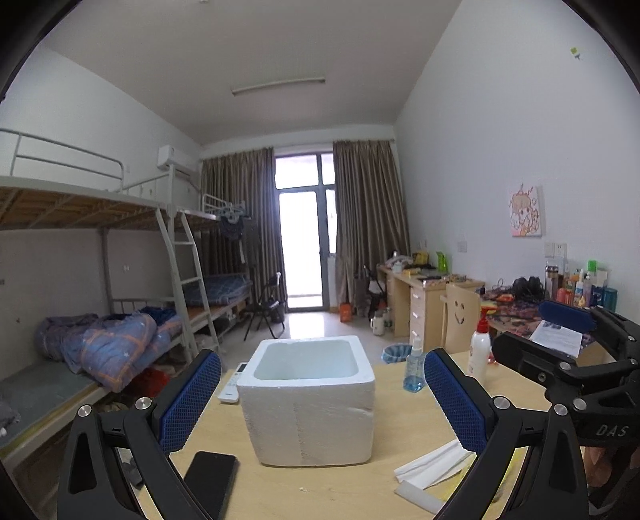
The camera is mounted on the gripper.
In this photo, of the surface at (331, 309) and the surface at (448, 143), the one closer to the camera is the surface at (448, 143).
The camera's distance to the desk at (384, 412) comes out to 0.43 metres.
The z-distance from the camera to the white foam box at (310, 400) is 0.28 metres.
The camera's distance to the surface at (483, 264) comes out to 1.68 metres.
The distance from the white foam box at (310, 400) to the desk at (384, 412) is 0.23 metres.
